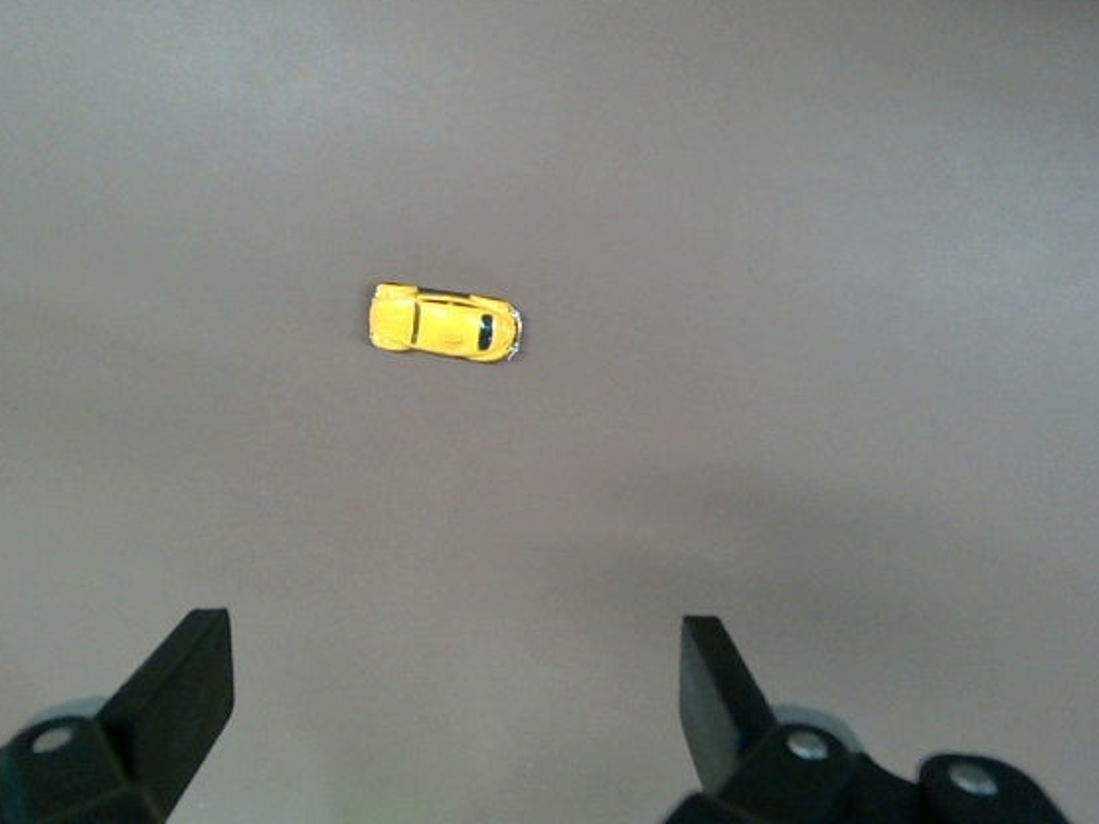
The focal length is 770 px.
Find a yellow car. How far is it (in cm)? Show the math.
Pixel: (475, 329)
Opposite edges: (369, 313), (518, 335)
Span in pixels = sqrt((518 - 369)^2 + (335 - 313)^2) = 151 px
Real span ≈ 10.7 cm
Depth = focal length * real span / span in pixels = 770 * 10.7 / 151 = 54.6 cm
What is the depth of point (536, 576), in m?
0.599
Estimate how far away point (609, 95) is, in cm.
54.8
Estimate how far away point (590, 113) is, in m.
0.550
